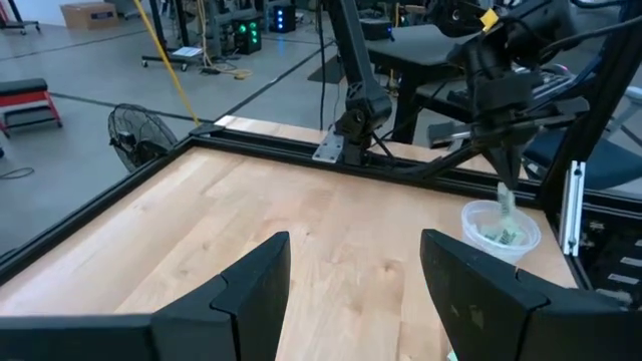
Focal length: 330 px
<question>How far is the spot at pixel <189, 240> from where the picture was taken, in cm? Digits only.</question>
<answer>48.7</answer>
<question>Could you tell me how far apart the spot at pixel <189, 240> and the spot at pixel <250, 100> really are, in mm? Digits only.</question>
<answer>3019</answer>
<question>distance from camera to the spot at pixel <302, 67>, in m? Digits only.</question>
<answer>4.414</answer>
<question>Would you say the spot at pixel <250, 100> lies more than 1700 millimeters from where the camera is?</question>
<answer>yes</answer>
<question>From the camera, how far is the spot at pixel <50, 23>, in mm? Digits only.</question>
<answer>5567</answer>
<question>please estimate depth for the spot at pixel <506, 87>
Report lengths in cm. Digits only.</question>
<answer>37.4</answer>
